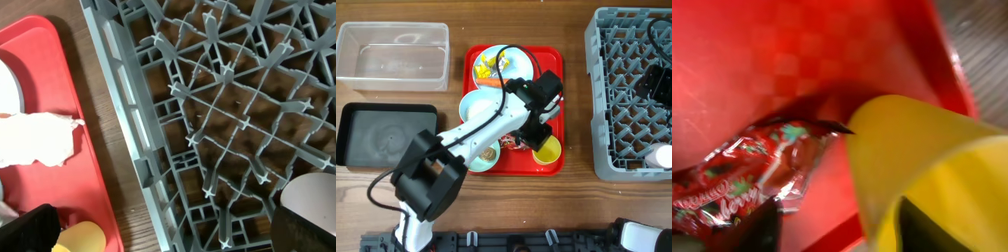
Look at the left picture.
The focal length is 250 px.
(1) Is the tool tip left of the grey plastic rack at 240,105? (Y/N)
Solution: Y
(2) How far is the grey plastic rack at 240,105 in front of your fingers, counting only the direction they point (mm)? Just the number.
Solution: 219
